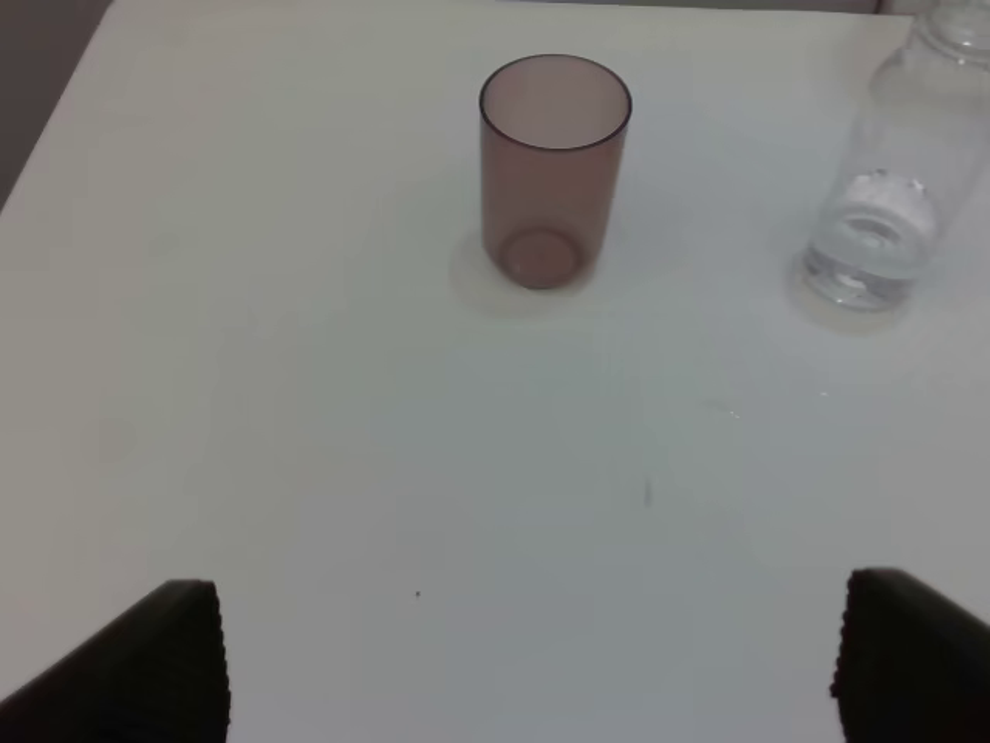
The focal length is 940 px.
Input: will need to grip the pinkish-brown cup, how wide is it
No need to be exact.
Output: Just about 6 cm.
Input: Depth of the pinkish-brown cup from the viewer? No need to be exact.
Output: Somewhere near 39 cm.
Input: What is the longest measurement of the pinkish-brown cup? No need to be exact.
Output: Probably 11 cm.
